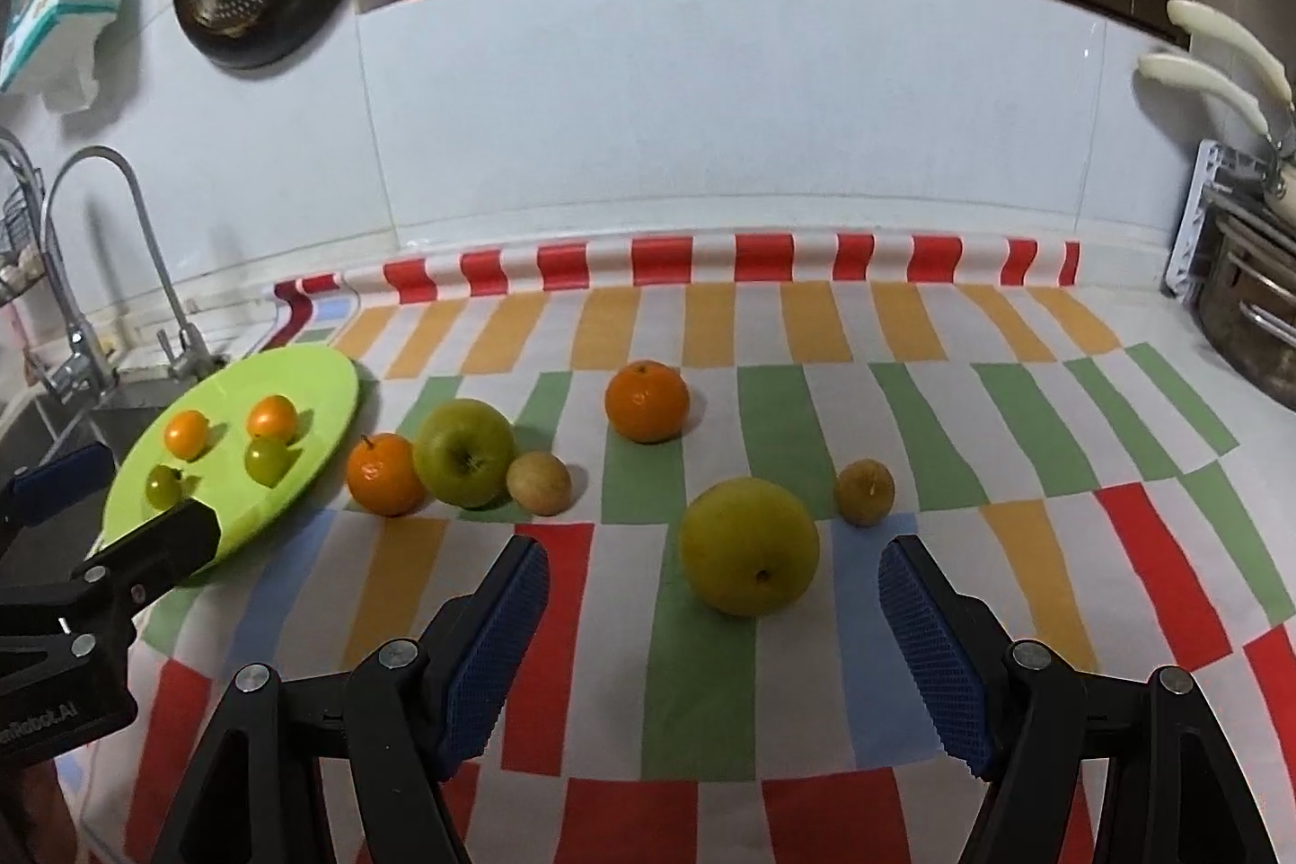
how wide the large yellow-green round fruit located at [748, 541] is?
4.6 cm
Tell which is farther away: the plate located at [313, 378] or the green apple-like fruit located at [463, 447].
the plate
